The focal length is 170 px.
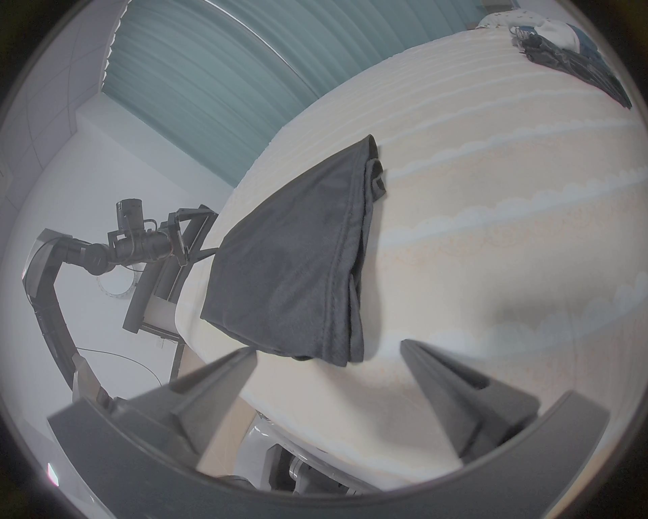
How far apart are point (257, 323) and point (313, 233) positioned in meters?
0.101

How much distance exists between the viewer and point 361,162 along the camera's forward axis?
0.158 meters

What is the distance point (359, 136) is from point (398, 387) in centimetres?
31.4

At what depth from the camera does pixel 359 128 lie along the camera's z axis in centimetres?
25.9

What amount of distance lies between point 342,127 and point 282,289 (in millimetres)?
349

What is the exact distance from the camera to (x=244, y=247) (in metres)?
0.260

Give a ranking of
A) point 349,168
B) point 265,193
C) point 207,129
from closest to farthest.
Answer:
point 349,168 → point 265,193 → point 207,129

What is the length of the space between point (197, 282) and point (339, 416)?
0.533 m

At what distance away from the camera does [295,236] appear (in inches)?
6.97

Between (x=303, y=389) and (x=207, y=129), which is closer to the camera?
(x=303, y=389)

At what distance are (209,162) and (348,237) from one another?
2.552 m

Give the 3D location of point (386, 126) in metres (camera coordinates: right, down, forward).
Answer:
(0.092, -0.194, 0.208)

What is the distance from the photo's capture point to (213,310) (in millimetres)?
244

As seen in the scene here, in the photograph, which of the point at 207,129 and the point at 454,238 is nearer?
the point at 454,238

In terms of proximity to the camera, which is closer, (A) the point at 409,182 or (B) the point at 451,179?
(B) the point at 451,179

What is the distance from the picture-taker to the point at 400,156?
0.162 m

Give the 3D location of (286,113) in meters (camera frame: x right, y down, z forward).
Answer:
(-0.341, -1.326, 1.281)

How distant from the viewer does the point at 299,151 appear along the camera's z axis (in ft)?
1.329

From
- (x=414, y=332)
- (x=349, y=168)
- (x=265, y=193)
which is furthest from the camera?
(x=265, y=193)

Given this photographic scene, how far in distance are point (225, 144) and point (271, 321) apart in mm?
2234

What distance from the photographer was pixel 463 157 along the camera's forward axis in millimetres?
111

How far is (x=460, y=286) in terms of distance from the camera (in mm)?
81

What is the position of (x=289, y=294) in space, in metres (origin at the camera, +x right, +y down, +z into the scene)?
(-0.028, 0.029, 0.144)
